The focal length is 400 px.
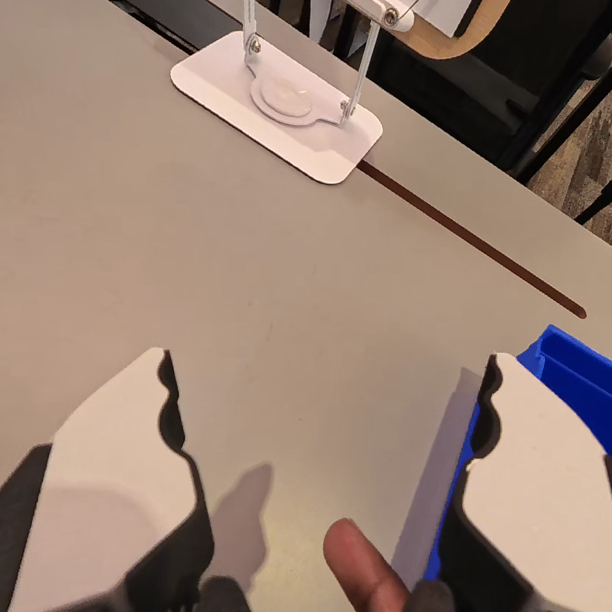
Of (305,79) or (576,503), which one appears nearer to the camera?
(576,503)

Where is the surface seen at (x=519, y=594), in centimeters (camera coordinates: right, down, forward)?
(3.2, 4.4, 5.2)

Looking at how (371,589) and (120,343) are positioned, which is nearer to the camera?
(371,589)

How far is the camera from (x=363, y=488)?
1.004 ft

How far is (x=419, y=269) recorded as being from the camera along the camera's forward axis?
1.504 ft

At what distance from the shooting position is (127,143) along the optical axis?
0.441 m

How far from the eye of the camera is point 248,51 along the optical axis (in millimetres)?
545

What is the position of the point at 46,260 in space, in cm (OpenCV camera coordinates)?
(-20.7, -3.1, 34.9)

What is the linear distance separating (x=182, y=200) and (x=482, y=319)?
1.101 ft

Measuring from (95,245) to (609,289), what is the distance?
2.014 ft

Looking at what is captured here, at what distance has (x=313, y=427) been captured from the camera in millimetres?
325

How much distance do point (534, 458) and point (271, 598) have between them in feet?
0.831

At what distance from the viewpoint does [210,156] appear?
463mm

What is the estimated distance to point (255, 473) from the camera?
293 millimetres

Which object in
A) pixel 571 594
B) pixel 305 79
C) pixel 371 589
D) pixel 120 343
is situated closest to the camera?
pixel 571 594

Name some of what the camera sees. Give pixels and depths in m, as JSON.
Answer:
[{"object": "grey table", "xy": [110, 216], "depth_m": 0.388}, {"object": "white stand", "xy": [281, 102], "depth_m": 0.526}]

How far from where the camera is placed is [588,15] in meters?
0.900
